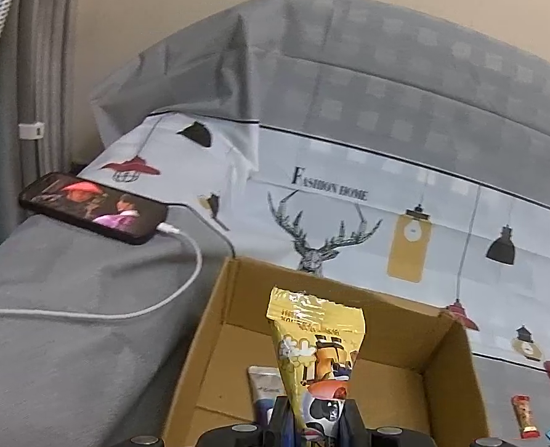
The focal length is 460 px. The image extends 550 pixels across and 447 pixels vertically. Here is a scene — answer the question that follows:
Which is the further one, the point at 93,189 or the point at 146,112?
the point at 146,112

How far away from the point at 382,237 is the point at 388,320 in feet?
0.836

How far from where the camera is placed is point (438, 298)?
70.2cm

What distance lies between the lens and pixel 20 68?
68.6cm

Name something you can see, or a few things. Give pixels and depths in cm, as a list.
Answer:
- yellow snack packet (316,361): 14.0 cm

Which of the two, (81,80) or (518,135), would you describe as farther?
(81,80)

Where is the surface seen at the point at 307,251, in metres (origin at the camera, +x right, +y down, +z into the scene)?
(0.053, 0.045, 0.739)

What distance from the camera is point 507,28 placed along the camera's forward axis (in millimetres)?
754

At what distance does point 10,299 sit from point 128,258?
118mm

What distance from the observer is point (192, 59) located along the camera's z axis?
729mm

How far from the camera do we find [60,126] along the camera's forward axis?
0.975 meters

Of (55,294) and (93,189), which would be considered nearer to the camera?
(55,294)

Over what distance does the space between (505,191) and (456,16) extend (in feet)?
1.163

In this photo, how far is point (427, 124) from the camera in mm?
709

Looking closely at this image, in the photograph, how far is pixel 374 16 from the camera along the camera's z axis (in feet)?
2.252

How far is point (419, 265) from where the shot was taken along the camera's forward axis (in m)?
0.727

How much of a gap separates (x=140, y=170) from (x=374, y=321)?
33.4 cm

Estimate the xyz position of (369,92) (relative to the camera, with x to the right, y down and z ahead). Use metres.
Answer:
(0.147, -0.216, 0.710)
